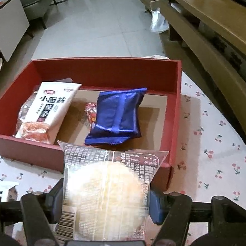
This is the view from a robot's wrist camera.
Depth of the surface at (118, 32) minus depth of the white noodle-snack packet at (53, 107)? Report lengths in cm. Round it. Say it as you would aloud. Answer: Ninety centimetres
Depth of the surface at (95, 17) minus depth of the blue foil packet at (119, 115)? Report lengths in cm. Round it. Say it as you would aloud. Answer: One hundred eighteen centimetres
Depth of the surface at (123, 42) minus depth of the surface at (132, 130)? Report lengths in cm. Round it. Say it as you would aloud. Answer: Eighty-three centimetres
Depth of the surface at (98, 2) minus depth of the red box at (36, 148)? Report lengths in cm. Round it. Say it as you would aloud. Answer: One hundred fifty-four centimetres
